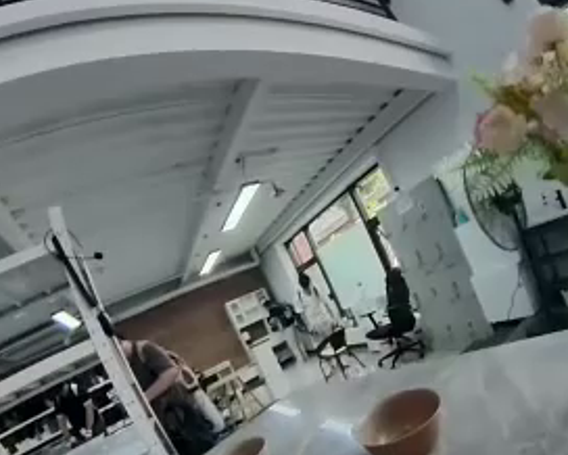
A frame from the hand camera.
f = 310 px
Query: If you stretched a string from the spot at pixel (120, 140) straight to the spot at pixel (387, 72), how long would it be?
Result: Around 2.15 meters
Query: Please verify whether the lens is less than 2 meters from the spot at pixel (120, 140). Write 1 for yes and 0 for no.
Result: 0
Query: What's the z-distance of the spot at pixel (456, 305) from the camera?
Result: Around 2.89 meters
Query: The spot at pixel (387, 72): more than 1 meter from the lens or not? Write 1 for yes and 0 for no.
Result: 1
Query: Please report the distance between the lens and the spot at pixel (328, 272).
Result: Around 5.55 meters
Query: Q: distance between the spot at pixel (422, 124) and the spot at pixel (105, 278)?
Result: Around 4.94 meters
